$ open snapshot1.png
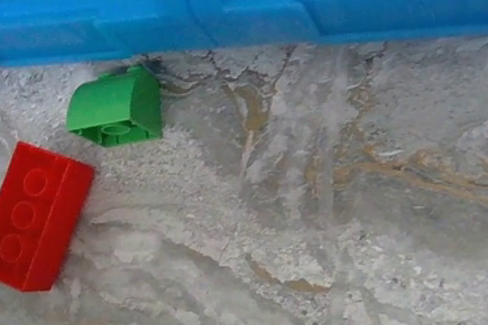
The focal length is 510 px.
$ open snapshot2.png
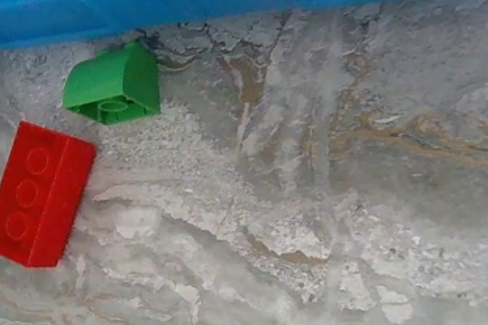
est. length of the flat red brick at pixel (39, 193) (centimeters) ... 6.4
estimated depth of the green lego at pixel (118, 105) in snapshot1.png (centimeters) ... 21.9
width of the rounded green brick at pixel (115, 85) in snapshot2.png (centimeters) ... 4.5
